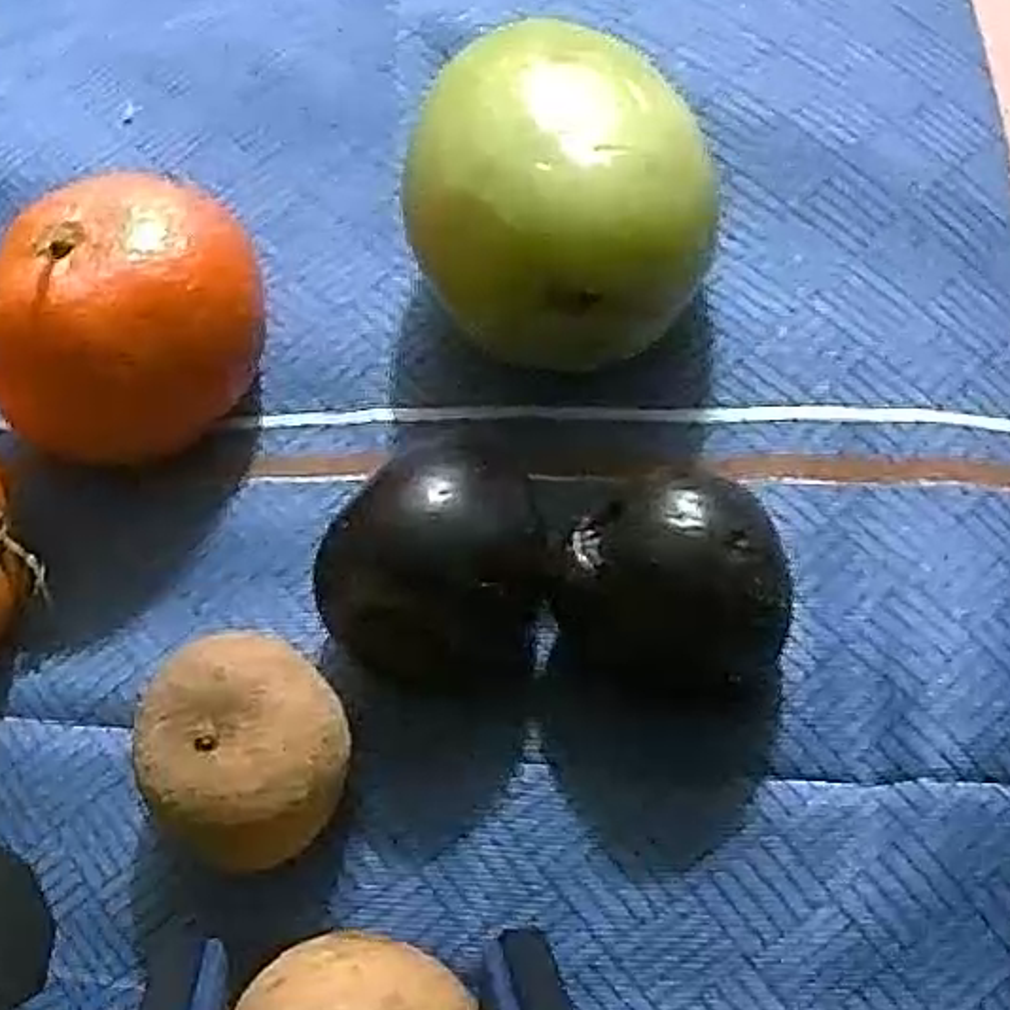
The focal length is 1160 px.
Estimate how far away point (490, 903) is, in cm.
12.8
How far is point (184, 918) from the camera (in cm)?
13.7
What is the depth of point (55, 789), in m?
0.15
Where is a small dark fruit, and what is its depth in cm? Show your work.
Position in the image: (678, 592)
Endpoints: (560, 561), (791, 601)
Size in the image = √((791 − 560)² + (601 − 561)²) = 234 px
Physical size ≈ 2.5 cm
Distance from the camera = focal length × physical size / size in the image = 1160 × 2.5 / 234 = 12.4 cm
